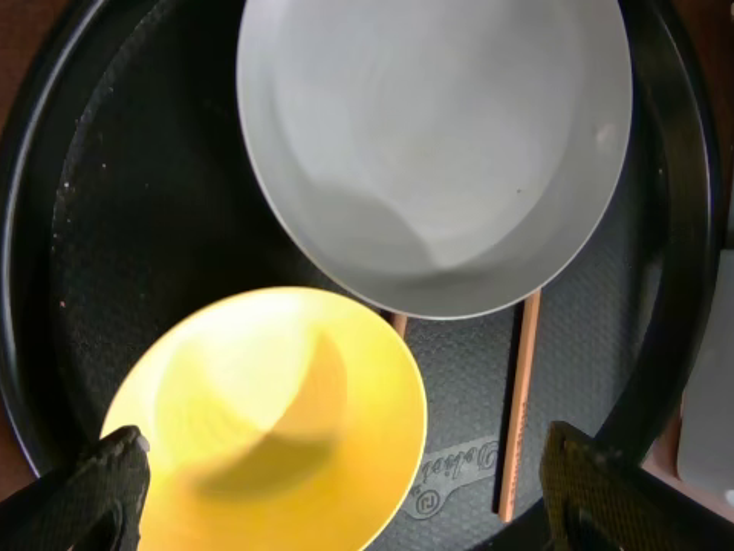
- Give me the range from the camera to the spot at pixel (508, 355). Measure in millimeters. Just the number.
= 274
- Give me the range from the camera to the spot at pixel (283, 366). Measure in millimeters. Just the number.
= 214
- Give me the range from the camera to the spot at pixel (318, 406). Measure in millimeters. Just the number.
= 225
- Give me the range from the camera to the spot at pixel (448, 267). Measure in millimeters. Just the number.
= 238
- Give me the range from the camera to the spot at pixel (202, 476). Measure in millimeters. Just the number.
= 208
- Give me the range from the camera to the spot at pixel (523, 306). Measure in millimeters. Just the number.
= 273
